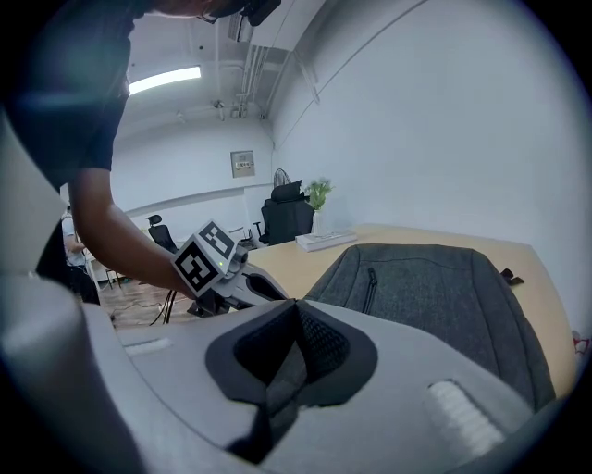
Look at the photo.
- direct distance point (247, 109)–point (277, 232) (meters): 2.69
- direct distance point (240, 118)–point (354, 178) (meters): 2.80
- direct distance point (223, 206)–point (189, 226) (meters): 0.77
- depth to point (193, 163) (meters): 2.13
